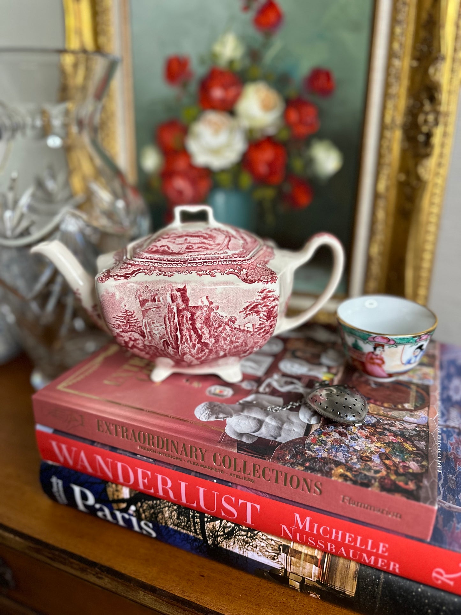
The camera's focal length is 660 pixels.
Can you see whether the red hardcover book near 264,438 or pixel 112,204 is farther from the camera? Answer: pixel 112,204
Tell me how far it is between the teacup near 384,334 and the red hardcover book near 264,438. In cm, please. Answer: 12.8 cm
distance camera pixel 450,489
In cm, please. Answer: 44.7 cm
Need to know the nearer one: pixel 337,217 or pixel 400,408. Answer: pixel 400,408
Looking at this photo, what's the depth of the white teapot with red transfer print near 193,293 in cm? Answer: 47.7 cm
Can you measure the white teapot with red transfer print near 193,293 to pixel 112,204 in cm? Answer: 22.4 cm
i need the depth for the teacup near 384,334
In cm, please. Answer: 51.5 cm
